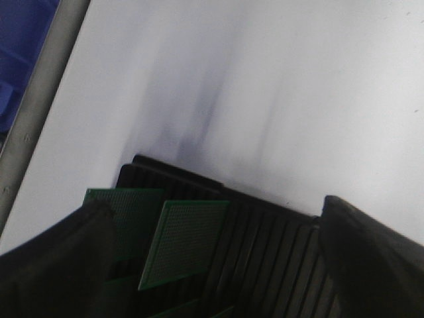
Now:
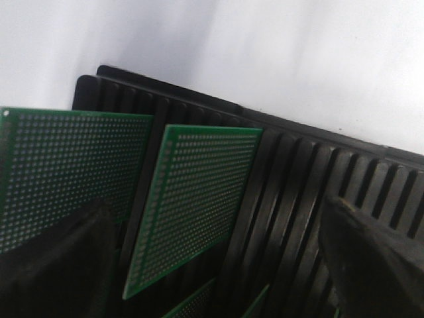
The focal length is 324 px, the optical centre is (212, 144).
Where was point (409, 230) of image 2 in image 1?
[321, 272]
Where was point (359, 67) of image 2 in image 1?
[298, 163]
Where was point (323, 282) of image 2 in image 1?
[268, 306]
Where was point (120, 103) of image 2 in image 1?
[146, 182]
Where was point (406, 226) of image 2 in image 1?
[319, 268]
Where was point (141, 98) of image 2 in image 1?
[158, 179]
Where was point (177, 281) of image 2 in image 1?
[173, 302]
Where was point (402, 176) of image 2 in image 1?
[315, 235]
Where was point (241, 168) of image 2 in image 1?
[215, 225]
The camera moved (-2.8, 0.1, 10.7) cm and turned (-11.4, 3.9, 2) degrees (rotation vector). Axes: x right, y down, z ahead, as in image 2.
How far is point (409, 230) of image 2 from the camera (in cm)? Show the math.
In image 1: (321, 272)
Lens distortion: small
Corrected for the turn = (321, 272) rotated by (11.4, -3.9, -2) degrees = (295, 197)
Disparity in x = 295 − 409 = -114 px
Pixels from centre = 295 − 212 = 83 px
Depth = (focal length × move right − pixels from centre × move ahead) ÷ disparity = (324 × (-2.8) − 83 × 10.7) ÷ (-114) = (-907.2 − 888.1) ÷ (-114) = -1795.3 ÷ (-114) = 15.7 cm
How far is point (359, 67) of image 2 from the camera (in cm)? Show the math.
In image 1: (298, 163)
Lens distortion: small
Corrected for the turn = (298, 163) rotated by (11.4, -3.9, -2) degrees = (275, 96)
Disparity in x = 275 − 359 = -84 px
Pixels from centre = 275 − 212 = 63 px
Depth = (focal length × move right − pixels from centre × move ahead) ÷ disparity = (324 × (-2.8) − 63 × 10.7) ÷ (-84) = (-907.2 − 674.1) ÷ (-84) = -1581.3 ÷ (-84) = 18.8 cm
